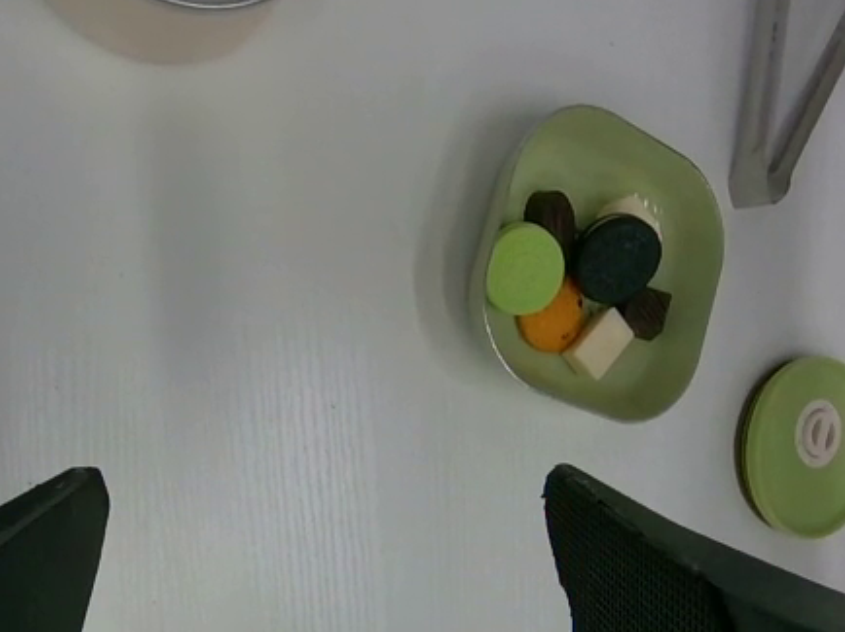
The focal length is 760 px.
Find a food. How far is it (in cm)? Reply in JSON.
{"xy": [548, 329], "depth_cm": 39.0}
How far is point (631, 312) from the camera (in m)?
0.40
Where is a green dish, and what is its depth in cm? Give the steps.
Pixel: (583, 152)
Opposite edges: (558, 399), (643, 132)
Span in the image = √((643 − 558)² + (399 − 132)²) = 280 px
Physical span ≈ 14.2 cm
Distance = focal length × physical span ÷ span in the image = 760 × 14.2 ÷ 280 = 38.5 cm
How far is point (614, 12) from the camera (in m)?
0.41
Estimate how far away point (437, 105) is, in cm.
37.0
